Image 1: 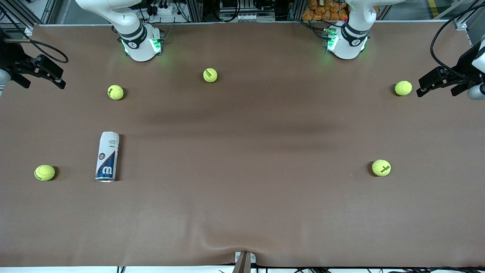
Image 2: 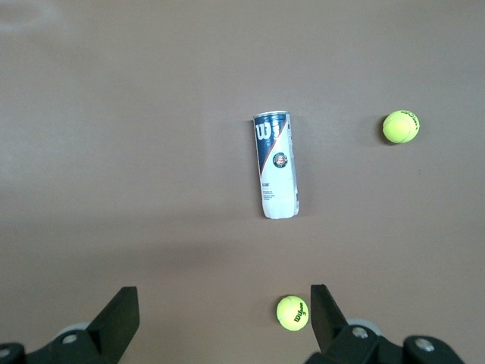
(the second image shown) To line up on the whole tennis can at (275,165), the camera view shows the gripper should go up.
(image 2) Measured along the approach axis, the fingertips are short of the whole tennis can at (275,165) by 42 cm.
